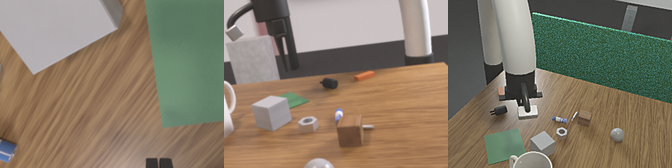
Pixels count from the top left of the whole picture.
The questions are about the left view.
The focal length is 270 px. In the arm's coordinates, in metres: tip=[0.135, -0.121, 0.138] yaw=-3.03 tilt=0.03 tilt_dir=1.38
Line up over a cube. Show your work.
Cube: pixel (53, 15)
Spot straight below the gripper: (150, 76)
Offset right in the picture ≈ -0.049 m
Offset up in the picture ≈ 0.054 m
Picture right, in the arm's axes = (cos(yaw), sin(yaw)) = (cos(-3.03), sin(-3.03)) = (-0.994, -0.111)
Picture up, in the arm's axes = (-sin(yaw), cos(yaw)) = (0.111, -0.994)
Move = offset right · picture right + offset up · picture up = -0.049 · (-0.994, -0.111) + 0.054 · (0.111, -0.994) = (0.055, -0.048) m
Goal = tip + move = (0.135, -0.121) + (0.055, -0.048) = (0.190, -0.169) m
Length of the move = √(0.055² + (-0.048)²) = 0.073 m
Lined up to begin with (within 0.02 m)? 0.073 ≥ 0.02, so no
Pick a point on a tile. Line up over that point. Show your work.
Tile: pixel (210, 47)
Spot straight below the gripper: (150, 76)
Offset right in the picture ≈ 0.040 m
Offset up in the picture ≈ 0.024 m
Picture right, in the arm's axes = (cos(yaw), sin(yaw)) = (cos(-3.03), sin(-3.03)) = (-0.994, -0.111)
Picture up, in the arm's axes = (-sin(yaw), cos(yaw)) = (0.111, -0.994)
Move = offset right · picture right + offset up · picture up = 0.040 · (-0.994, -0.111) + 0.024 · (0.111, -0.994) = (-0.037, -0.028) m
Goal = tip + move = (0.135, -0.121) + (-0.037, -0.028) = (0.098, -0.149) m
Length of the move = √((-0.037)² + (-0.028)²) = 0.046 m
Lined up to begin with (within 0.02 m)? 0.046 ≥ 0.02, so no
